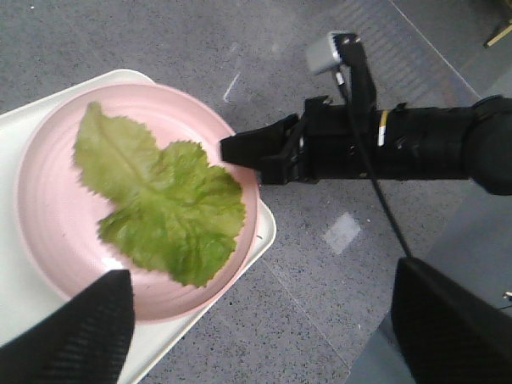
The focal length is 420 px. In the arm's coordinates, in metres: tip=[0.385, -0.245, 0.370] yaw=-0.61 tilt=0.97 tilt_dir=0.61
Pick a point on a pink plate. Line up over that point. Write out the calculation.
Pink plate: at (59, 214)
Where the gripper would land: (90, 378)
Error right in the image ≈ -0.053 m
Error up in the image ≈ 0.121 m
Image right, in the arm's axes = (cos(yaw), sin(yaw)) = (cos(-0.61), sin(-0.61)) = (0.820, -0.573)
Image up, in the arm's axes = (-sin(yaw), cos(yaw)) = (0.573, 0.820)
Move = error right × image right + error up × image up = -0.053 × (0.820, -0.573) + 0.121 × (0.573, 0.820) = (0.026, 0.130) m
New position = tip + move = (0.385, -0.245) + (0.026, 0.130) = (0.411, -0.115) m
Distance to move = √(0.026² + 0.130²) = 0.133 m
Lined up before moving (within 0.02 m)? 0.133 ≥ 0.02, so no
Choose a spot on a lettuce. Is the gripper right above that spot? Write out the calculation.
Lettuce: at (175, 220)
Where the gripper would land: (90, 378)
Error right in the image ≈ 0.036 m
Error up in the image ≈ 0.120 m
Image right, in the arm's axes = (cos(yaw), sin(yaw)) = (cos(-0.61), sin(-0.61)) = (0.820, -0.573)
Image up, in the arm's axes = (-sin(yaw), cos(yaw)) = (0.573, 0.820)
Move = error right × image right + error up × image up = 0.036 × (0.820, -0.573) + 0.120 × (0.573, 0.820) = (0.098, 0.078) m
New position = tip + move = (0.385, -0.245) + (0.098, 0.078) = (0.483, -0.167) m
Distance to move = √(0.098² + 0.078²) = 0.125 m
Lined up (within 0.02 m)? 0.125 ≥ 0.02, so no
